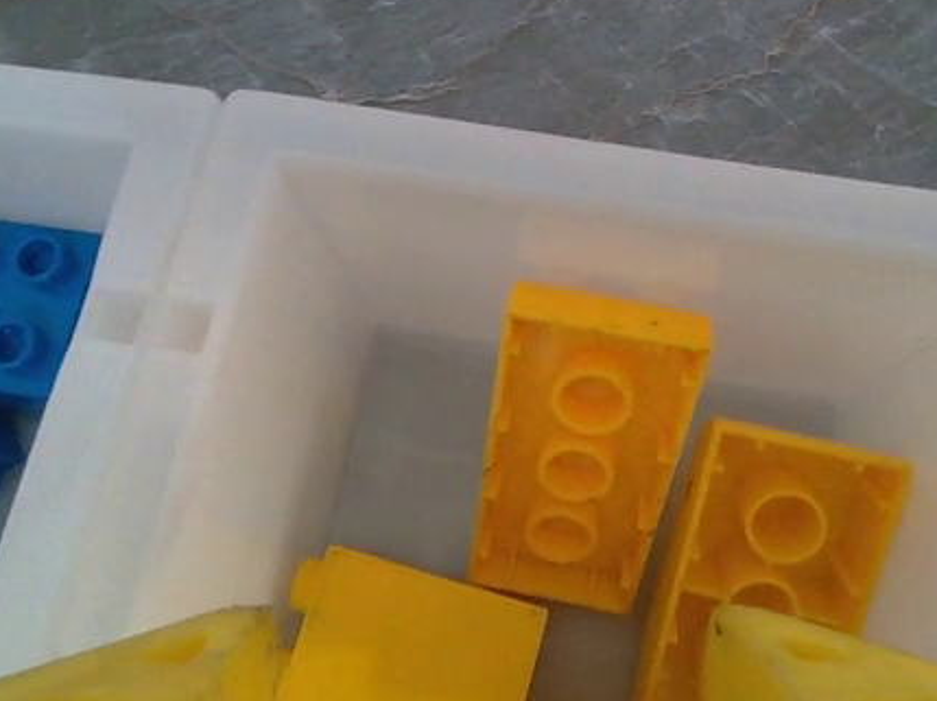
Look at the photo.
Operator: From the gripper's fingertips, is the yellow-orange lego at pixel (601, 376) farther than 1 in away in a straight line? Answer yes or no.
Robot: yes
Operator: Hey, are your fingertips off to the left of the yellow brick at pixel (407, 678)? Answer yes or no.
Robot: no
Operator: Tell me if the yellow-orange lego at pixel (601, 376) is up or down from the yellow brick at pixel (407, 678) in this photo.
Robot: up
